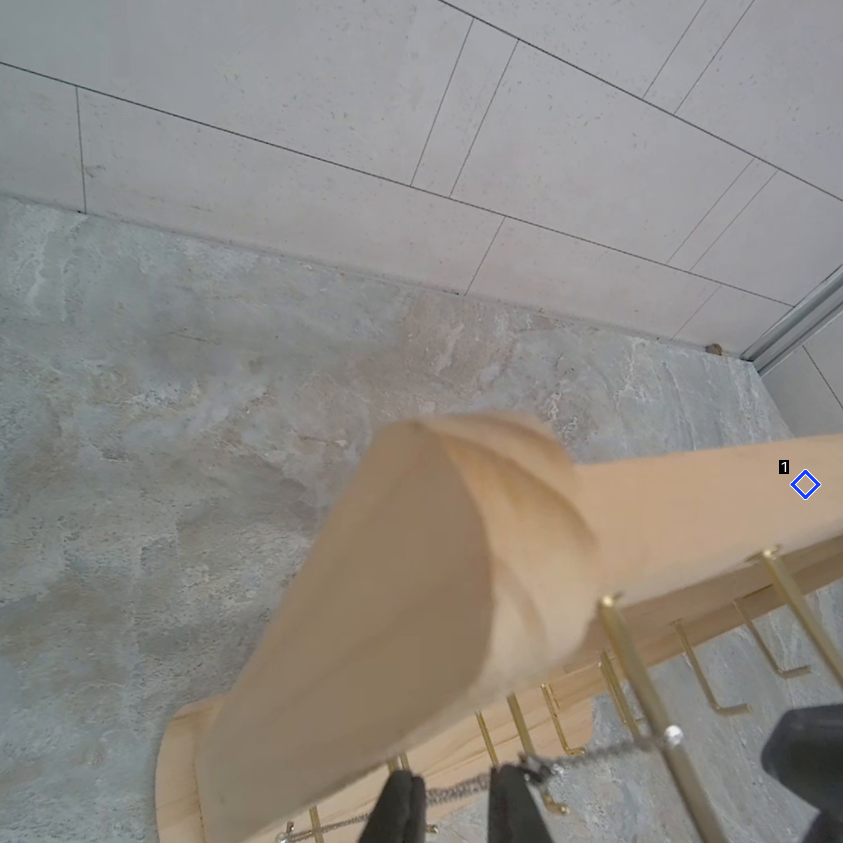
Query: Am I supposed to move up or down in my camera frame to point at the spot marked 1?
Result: In the picture, up.
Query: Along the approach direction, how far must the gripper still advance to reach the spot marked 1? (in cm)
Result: That'd be 2.2 cm.
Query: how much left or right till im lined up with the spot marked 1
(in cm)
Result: Roughly 6.0 cm right.
